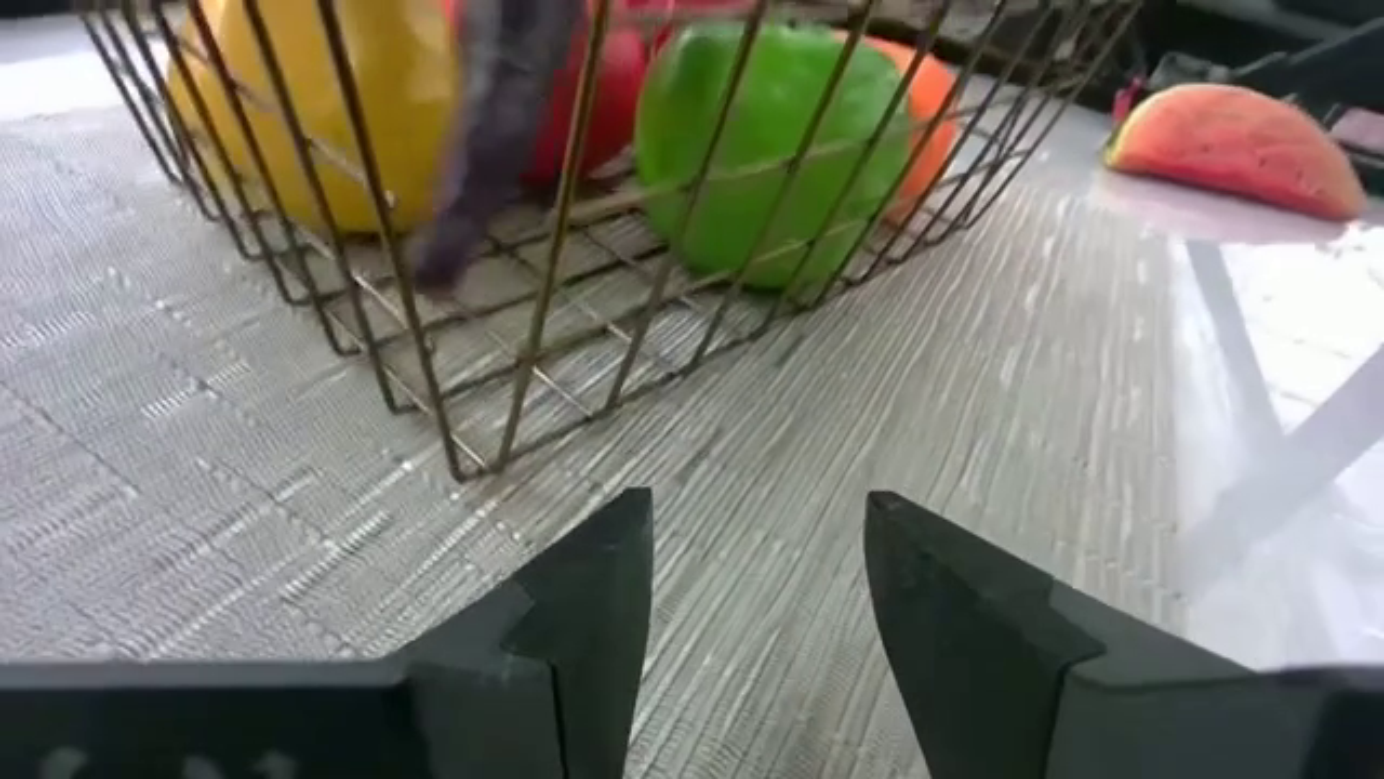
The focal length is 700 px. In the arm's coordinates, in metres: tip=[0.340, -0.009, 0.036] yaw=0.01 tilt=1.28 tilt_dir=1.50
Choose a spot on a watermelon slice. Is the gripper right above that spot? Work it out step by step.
Watermelon slice: at (1233, 148)
Where the gripper would land: (708, 641)
Error right in the picture ≈ 0.253 m
Error up in the picture ≈ 0.270 m
Picture right, in the arm's axes = (cos(yaw), sin(yaw)) = (cos(0.01), sin(0.01)) = (1.000, 0.010)
Picture up, in the arm's axes = (-sin(yaw), cos(yaw)) = (-0.010, 1.000)
Move = error right * picture right + error up * picture up = 0.253 * (1.000, 0.010) + 0.270 * (-0.010, 1.000) = (0.250, 0.273) m
Goal = tip + move = (0.340, -0.009) + (0.250, 0.273) = (0.590, 0.264) m
Length of the move = sqrt(0.250^2 + 0.273^2) = 0.370 m
Lined up (within 0.02 m)? 0.370 >= 0.02, so no
